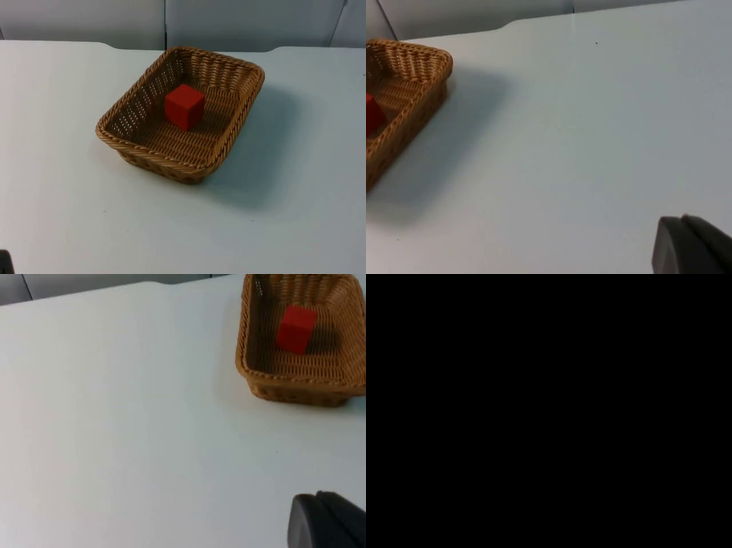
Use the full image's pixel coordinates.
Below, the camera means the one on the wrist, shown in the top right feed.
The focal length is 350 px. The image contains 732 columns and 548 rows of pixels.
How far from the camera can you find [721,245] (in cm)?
9.7

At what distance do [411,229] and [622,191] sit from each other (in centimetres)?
27.1

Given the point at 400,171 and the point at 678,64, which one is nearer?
the point at 400,171

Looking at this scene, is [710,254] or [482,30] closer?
[710,254]

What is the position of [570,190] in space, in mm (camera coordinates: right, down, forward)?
(30, 58, 456)

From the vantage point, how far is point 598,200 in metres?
0.44

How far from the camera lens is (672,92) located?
22.06 inches

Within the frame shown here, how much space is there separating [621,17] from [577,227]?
484 millimetres

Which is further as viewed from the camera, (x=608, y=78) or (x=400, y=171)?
(x=608, y=78)

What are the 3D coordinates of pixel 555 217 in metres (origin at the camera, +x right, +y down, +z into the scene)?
(0.009, 0.088, 0.433)

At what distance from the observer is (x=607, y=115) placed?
0.54 metres

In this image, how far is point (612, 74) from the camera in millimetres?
604

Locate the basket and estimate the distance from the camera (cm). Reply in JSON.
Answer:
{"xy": [406, 97], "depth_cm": 60.5}

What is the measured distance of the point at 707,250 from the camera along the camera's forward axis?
95mm

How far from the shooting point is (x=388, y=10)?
0.75 m

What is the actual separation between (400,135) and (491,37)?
1.028ft

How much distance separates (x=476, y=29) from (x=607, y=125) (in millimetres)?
433

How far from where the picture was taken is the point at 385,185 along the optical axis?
49.0 cm
